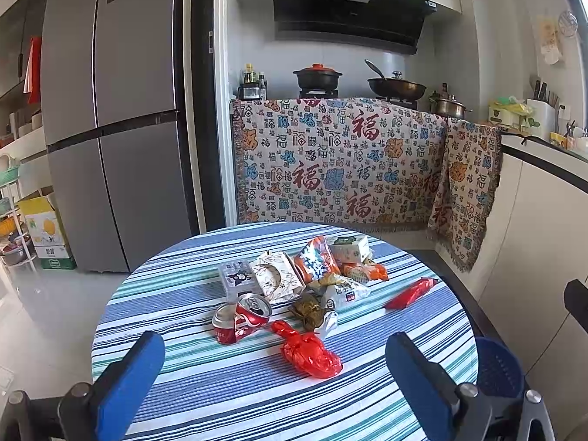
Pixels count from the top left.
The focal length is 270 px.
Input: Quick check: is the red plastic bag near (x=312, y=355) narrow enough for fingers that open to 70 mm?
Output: Yes
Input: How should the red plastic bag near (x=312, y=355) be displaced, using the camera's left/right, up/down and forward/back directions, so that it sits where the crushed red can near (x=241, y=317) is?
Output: Left 90 mm, up 34 mm, forward 56 mm
